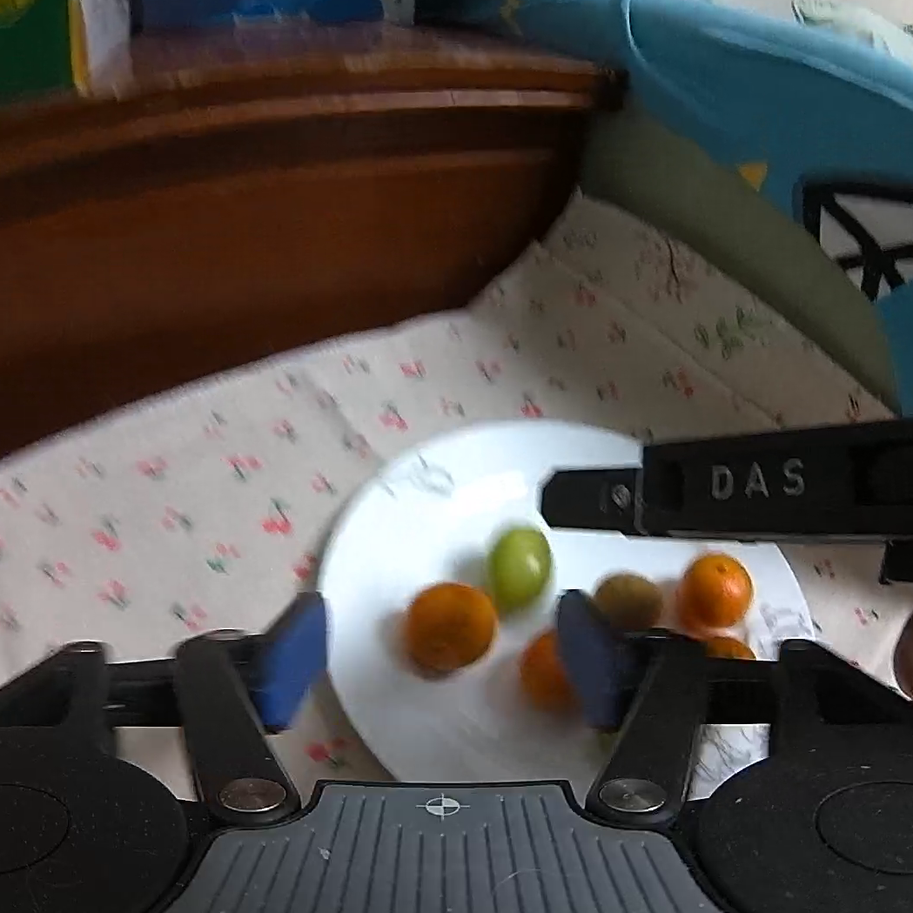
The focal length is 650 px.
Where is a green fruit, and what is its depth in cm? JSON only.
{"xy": [518, 564], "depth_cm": 24.2}
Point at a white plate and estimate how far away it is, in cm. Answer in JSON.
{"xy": [426, 521], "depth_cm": 27.4}
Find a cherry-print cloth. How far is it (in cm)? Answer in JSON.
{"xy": [164, 521], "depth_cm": 26.6}
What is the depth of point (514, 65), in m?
0.312
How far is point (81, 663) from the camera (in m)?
0.084
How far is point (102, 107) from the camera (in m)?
0.228
